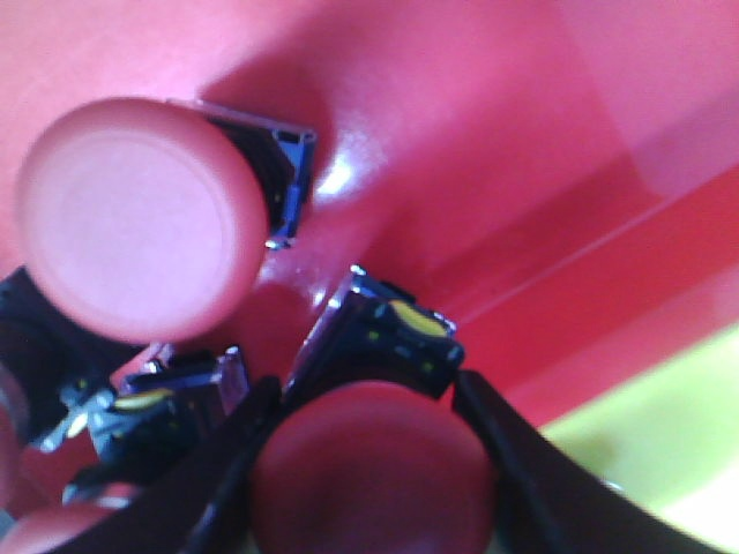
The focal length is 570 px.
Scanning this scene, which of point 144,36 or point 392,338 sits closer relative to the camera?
point 392,338

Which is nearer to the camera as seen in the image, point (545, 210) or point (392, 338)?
point (392, 338)

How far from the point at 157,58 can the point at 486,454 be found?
0.130 m

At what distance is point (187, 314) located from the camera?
0.091 m

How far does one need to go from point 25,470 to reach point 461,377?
12.8cm

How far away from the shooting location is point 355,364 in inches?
3.96

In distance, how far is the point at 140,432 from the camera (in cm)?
13.7

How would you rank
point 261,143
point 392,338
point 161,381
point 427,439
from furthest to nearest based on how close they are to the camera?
point 161,381 > point 261,143 > point 392,338 > point 427,439

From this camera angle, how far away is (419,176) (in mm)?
160

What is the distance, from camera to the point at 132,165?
8.4 centimetres

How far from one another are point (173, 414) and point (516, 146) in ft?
0.372

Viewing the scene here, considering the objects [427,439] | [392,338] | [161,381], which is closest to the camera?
[427,439]

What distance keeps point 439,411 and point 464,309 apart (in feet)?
0.304

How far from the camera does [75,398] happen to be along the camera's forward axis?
0.135 m

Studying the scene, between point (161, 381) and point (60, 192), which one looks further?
point (161, 381)

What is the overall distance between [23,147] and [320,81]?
85 millimetres

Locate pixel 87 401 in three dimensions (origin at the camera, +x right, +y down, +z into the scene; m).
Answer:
(-0.066, 0.032, 0.136)

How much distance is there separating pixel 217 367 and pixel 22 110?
88 millimetres

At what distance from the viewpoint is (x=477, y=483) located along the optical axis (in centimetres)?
7.6

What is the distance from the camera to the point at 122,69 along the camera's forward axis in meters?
0.154

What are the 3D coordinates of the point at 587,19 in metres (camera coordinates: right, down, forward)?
(0.057, -0.064, 0.149)

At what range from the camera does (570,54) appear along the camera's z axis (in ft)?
0.496

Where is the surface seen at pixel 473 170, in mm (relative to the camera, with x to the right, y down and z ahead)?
(30, -26, 159)
